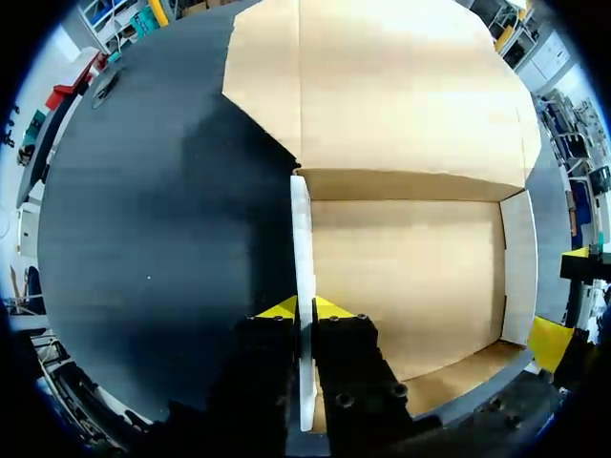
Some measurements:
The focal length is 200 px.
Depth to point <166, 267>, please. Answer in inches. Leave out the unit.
4.5
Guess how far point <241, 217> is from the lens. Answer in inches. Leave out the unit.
4.8
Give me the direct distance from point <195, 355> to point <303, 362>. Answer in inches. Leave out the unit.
3.2
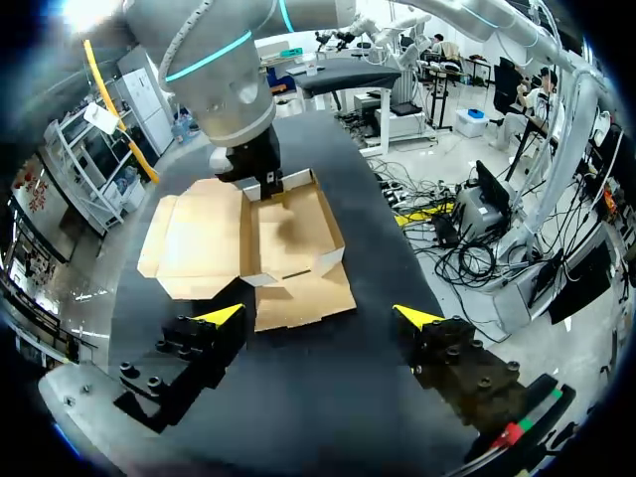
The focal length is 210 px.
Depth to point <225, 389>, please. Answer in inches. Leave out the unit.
8.3
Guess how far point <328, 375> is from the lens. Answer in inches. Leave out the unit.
8.4
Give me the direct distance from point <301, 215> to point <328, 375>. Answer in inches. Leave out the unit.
10.2
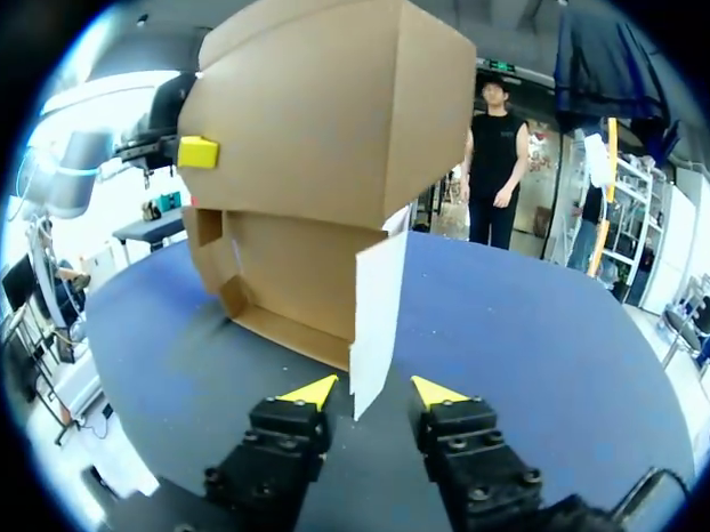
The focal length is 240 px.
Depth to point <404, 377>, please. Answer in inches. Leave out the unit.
7.6
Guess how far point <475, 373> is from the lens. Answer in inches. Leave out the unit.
7.4
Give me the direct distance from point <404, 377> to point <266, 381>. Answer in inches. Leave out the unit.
4.9
